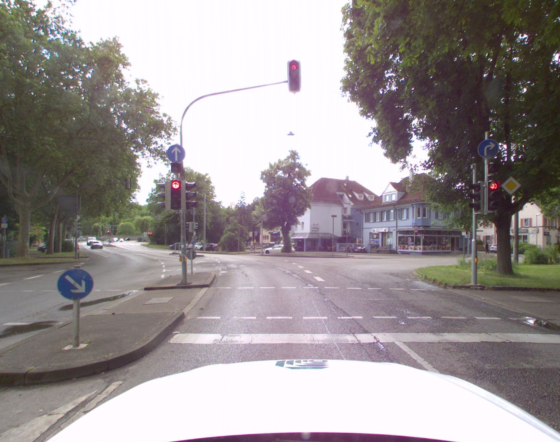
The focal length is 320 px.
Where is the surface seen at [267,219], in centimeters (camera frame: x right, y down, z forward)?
(-131, -18, 3802)

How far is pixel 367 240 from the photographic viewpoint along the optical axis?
2074 inches

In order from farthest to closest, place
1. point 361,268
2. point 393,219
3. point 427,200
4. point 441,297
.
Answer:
point 393,219 > point 361,268 > point 427,200 > point 441,297

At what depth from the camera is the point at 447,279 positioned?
10989mm

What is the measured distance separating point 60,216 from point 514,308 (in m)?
47.5

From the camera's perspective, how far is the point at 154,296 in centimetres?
897

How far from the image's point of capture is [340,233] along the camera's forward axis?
57798mm

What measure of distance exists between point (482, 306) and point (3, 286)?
15996 millimetres

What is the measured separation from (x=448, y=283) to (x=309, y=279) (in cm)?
503

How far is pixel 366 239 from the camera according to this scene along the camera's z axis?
174ft

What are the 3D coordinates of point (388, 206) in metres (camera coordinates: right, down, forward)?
(16.58, -2.23, 47.66)

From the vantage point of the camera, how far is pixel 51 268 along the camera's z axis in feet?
65.6

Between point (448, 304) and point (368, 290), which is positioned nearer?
point (448, 304)

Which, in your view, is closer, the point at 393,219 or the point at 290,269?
the point at 290,269

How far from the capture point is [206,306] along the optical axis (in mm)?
7273

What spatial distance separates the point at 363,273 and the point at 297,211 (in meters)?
24.9

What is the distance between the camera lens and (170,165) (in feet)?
32.7

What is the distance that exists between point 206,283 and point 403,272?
1041 centimetres

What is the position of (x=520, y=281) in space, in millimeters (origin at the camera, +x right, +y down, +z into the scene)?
(9069, 2243, 11400)

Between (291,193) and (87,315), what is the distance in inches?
1248

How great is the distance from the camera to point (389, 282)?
11903mm

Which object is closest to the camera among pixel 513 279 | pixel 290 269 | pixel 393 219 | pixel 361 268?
pixel 513 279

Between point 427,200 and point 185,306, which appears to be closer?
point 185,306
